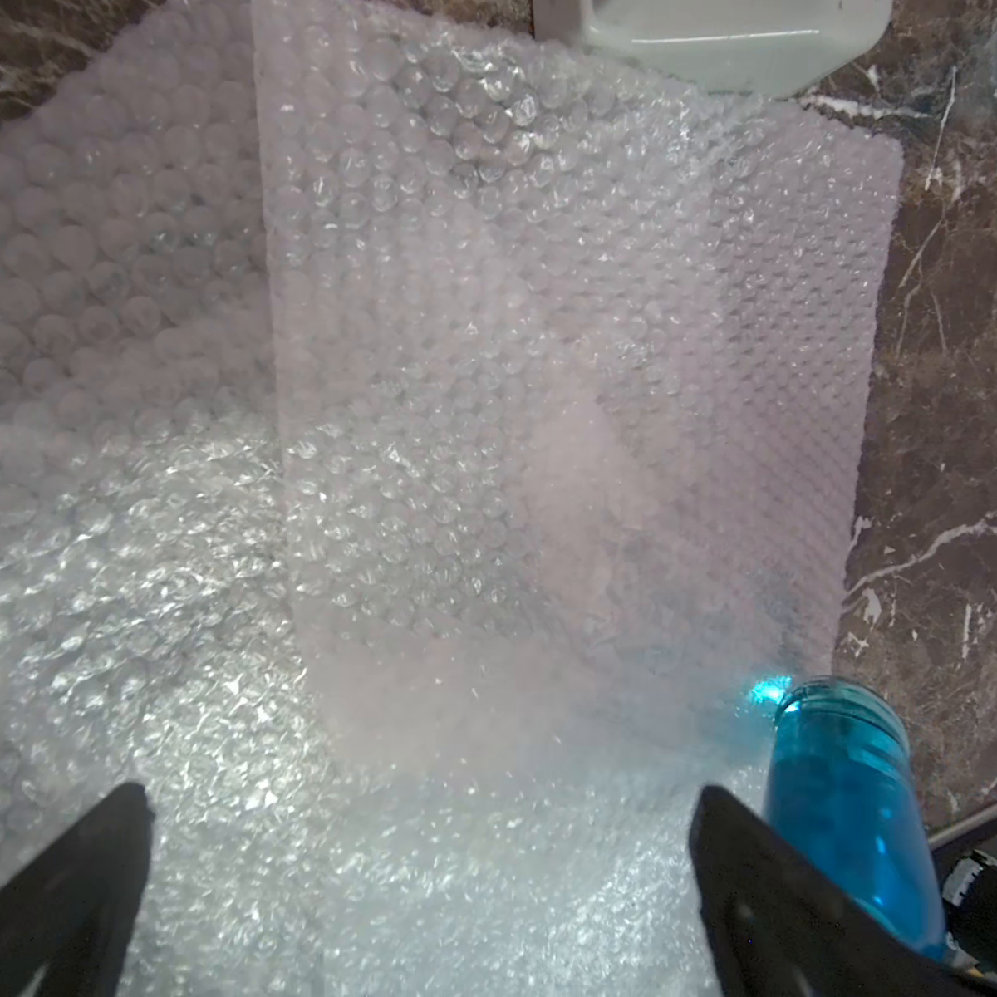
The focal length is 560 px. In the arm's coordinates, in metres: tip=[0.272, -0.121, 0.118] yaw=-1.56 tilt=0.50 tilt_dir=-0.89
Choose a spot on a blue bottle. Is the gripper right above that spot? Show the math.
Blue bottle: pixel (843, 804)
Spot straight below the gripper: (298, 606)
Gap right in the picture: about 0.206 m
Gap up in the picture: about -0.089 m
Picture right, in the arm's axes = (cos(yaw), sin(yaw)) = (cos(-1.56), sin(-1.56)) = (0.011, -1.000)
Picture up, in the arm's axes = (-sin(yaw), cos(yaw)) = (1.000, 0.011)
Move = gap right * picture right + gap up * picture up = 0.206 * (0.011, -1.000) + (-0.089) * (1.000, 0.011) = (-0.087, -0.207) m
New position = tip + move = (0.272, -0.121) + (-0.087, -0.207) = (0.185, -0.328) m
Distance to move = sqrt((-0.087)^2 + (-0.207)^2) = 0.225 m
Lined up (within 0.02 m)? 0.225 >= 0.02, so no
